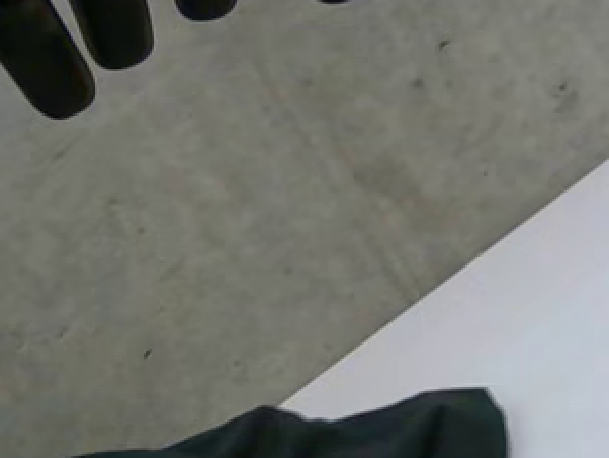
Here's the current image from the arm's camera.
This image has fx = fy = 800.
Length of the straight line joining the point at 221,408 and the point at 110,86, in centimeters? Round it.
They're about 27 cm apart.

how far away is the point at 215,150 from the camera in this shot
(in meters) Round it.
I'd estimate 0.63 m.

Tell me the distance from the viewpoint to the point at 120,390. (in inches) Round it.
25 in.

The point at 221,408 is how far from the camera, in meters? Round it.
Maybe 0.65 m.

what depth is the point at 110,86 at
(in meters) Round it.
That's 0.61 m.

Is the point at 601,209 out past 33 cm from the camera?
Yes.

